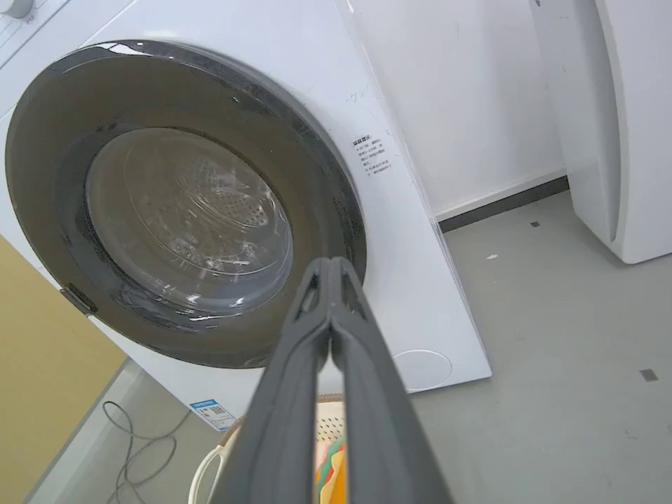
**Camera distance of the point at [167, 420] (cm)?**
About 94.0 cm.

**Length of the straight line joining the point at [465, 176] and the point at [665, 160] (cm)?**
Approximately 44.1 cm.

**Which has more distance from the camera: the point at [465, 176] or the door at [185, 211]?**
I think the point at [465, 176].

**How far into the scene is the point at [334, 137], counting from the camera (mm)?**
Its depth is about 381 mm.

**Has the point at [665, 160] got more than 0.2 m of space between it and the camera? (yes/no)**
yes

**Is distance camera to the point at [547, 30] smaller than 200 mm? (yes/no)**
no

